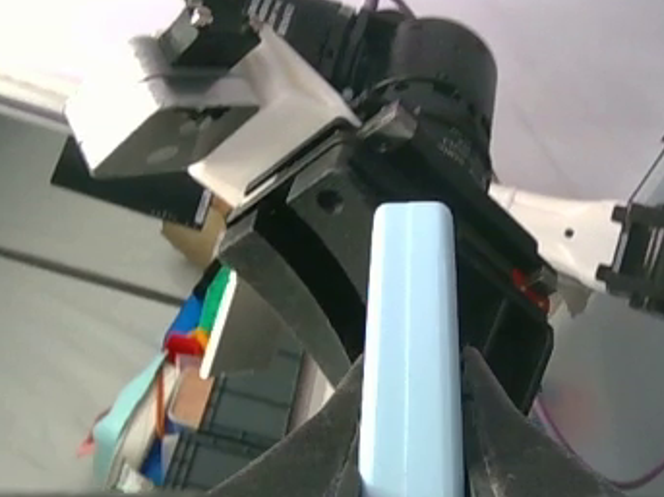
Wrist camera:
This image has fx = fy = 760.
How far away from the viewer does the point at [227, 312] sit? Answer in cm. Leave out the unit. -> 109
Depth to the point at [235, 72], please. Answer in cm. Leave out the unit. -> 23
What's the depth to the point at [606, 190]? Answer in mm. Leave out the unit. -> 890
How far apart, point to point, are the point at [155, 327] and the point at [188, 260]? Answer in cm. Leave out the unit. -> 39
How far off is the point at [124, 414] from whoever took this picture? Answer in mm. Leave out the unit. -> 2561
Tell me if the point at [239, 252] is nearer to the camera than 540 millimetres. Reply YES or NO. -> YES
